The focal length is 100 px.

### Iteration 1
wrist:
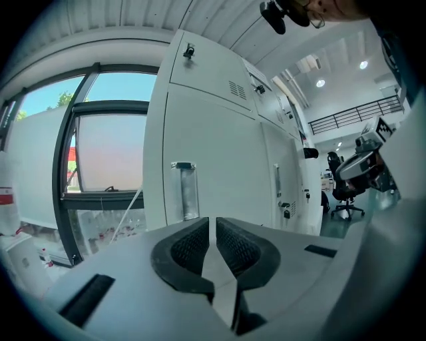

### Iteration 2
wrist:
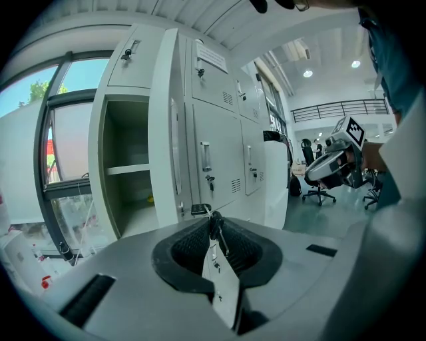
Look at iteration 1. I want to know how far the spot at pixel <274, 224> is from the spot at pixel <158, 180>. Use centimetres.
A straight line from the spot at pixel <274, 224> to the spot at pixel <158, 180> would be 35.9 centimeters long.
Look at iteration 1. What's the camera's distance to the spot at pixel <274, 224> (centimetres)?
The distance between the lens and the spot at pixel <274, 224> is 27.9 centimeters.
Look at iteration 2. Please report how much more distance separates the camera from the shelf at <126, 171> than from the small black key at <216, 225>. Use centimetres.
Along the viewing axis, the shelf at <126, 171> lies beyond the small black key at <216, 225> by 12.2 centimeters.
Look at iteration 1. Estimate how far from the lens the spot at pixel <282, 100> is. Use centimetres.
The spot at pixel <282, 100> appears at a camera distance of 54.6 centimeters.
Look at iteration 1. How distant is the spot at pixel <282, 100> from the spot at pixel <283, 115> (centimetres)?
The spot at pixel <283, 115> and the spot at pixel <282, 100> are 20.9 centimeters apart.
